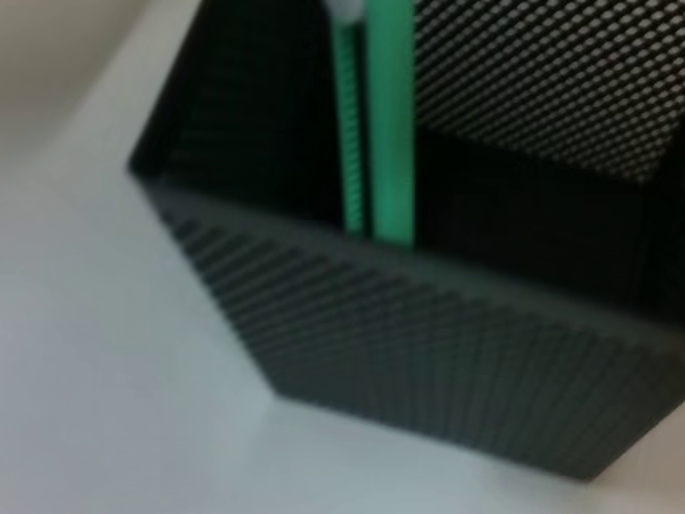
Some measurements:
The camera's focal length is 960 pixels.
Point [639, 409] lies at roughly 13.4 centimeters from the camera.
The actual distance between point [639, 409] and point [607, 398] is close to 0.5 centimeters.
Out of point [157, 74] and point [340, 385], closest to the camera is point [340, 385].
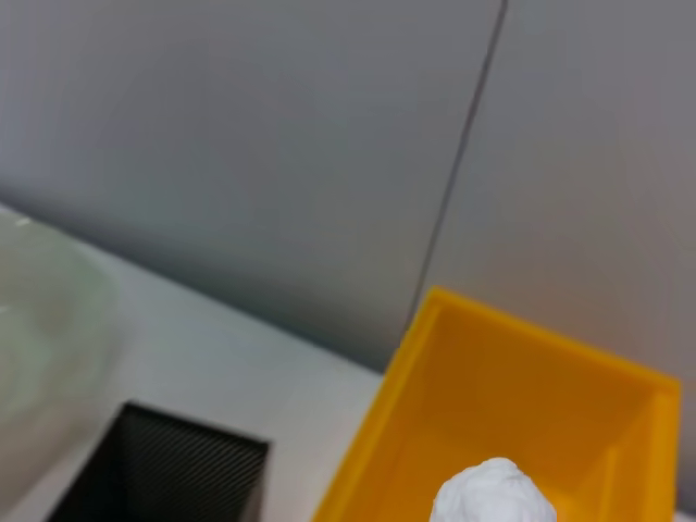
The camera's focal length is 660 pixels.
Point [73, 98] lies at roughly 45.7 centimeters from the camera.
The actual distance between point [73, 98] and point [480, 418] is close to 34.8 centimeters.
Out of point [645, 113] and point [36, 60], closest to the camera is point [645, 113].
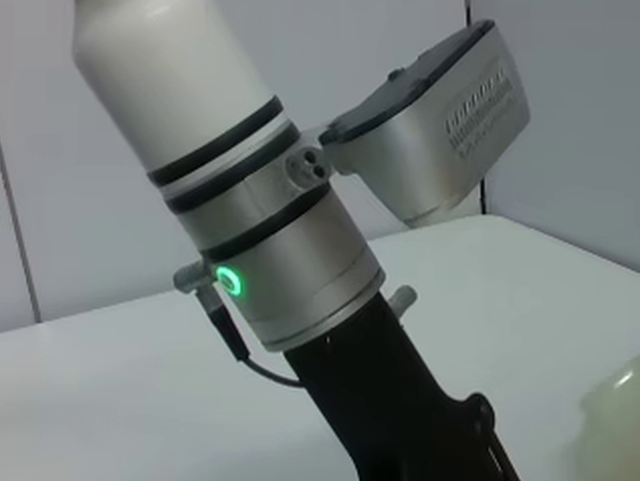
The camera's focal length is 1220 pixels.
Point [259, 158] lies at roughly 45.2 centimeters from the camera.
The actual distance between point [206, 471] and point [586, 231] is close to 41.4 centimeters.
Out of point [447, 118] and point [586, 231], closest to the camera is point [447, 118].
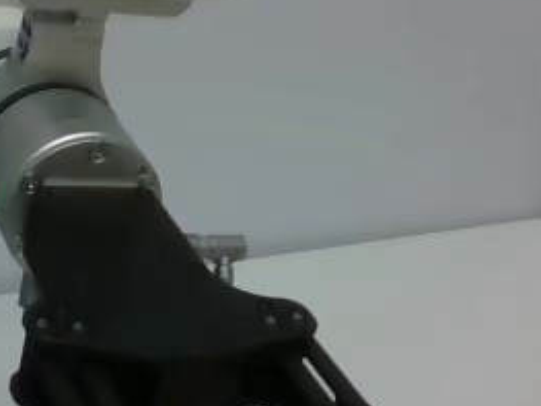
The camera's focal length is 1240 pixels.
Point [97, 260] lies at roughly 39.2 centimeters from the camera.
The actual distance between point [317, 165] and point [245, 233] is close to 7.3 centimeters.
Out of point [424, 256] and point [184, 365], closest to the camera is point [184, 365].
